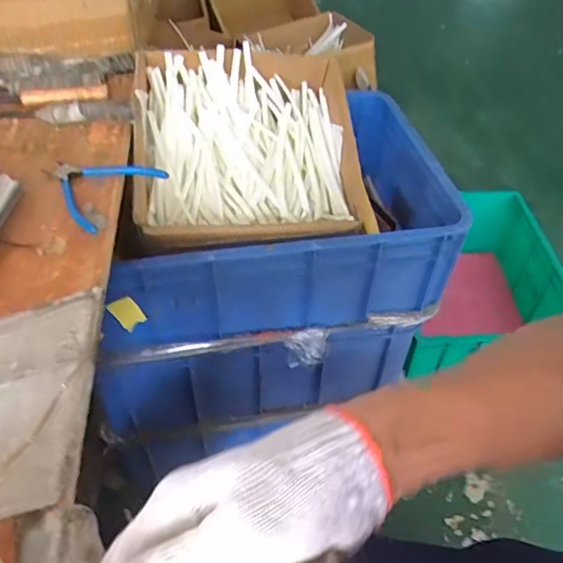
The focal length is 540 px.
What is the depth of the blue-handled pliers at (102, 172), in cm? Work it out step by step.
Edges: (53, 174), (168, 176)
True size across the line of sight ≈ 14.1 cm
Size in the image = √((168 − 53)² + (176 − 174)²) = 115 px
Depth = focal length × true size / size in the image = 540 × 14.1 / 115 = 66.2 cm
